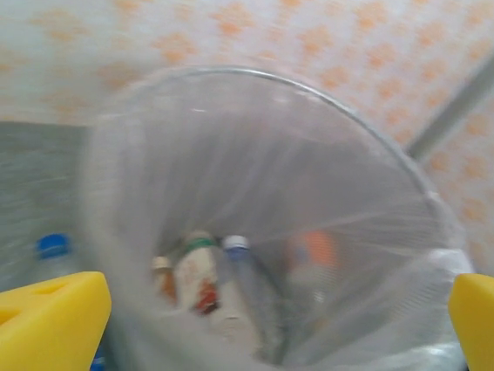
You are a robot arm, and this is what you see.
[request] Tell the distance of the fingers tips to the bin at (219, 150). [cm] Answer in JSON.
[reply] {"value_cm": 28.2}
